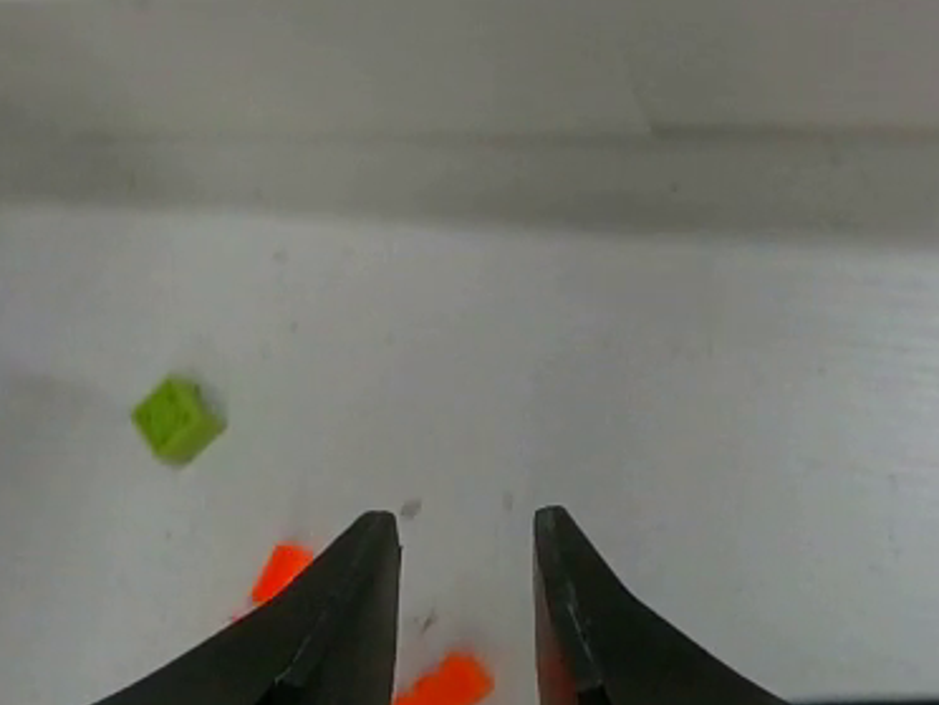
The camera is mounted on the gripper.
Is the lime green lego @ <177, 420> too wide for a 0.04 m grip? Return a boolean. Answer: false
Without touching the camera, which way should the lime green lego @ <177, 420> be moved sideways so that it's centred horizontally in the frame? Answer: right
